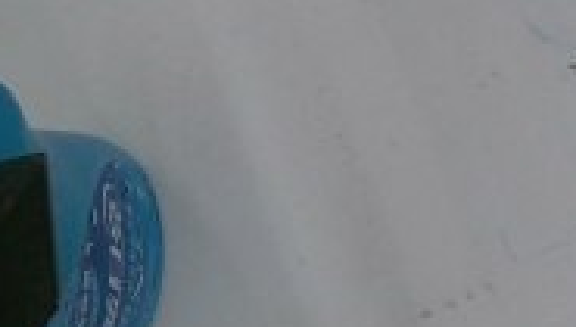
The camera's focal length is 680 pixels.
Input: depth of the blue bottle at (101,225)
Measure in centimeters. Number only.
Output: 22.6
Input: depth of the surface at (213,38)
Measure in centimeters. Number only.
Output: 31.6
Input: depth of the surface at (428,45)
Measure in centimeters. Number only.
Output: 31.4
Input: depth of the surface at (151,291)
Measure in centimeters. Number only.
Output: 28.2
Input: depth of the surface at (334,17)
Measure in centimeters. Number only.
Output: 31.6
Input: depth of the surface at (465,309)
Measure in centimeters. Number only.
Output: 29.4
